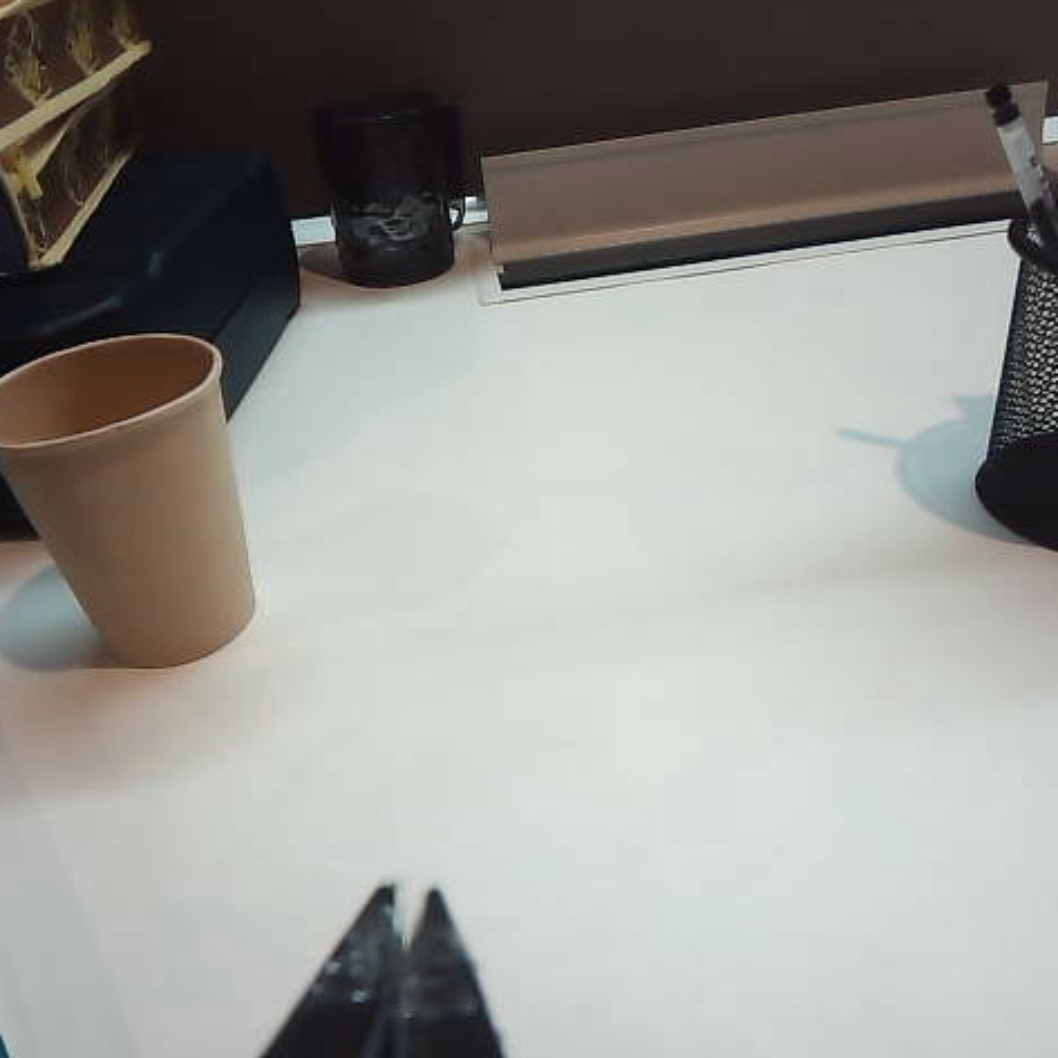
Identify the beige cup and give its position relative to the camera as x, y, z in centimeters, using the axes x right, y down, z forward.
(-11.3, -2.6, 28.9)
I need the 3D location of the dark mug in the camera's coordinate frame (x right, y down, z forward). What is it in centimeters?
(-6.8, -22.0, 59.4)
